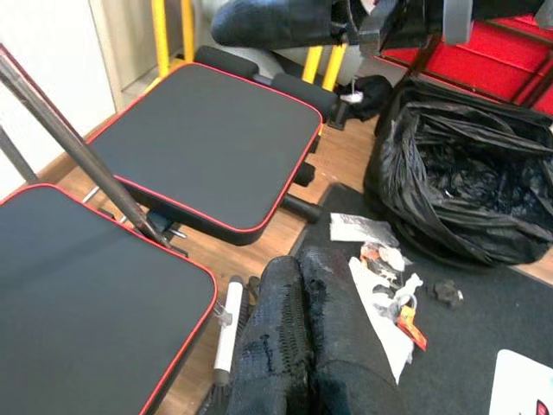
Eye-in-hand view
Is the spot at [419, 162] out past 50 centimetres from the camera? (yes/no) yes
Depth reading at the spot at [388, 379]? around 6.1 centimetres
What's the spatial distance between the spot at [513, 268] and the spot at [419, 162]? around 51.3 centimetres
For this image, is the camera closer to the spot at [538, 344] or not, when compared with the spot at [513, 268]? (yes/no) yes
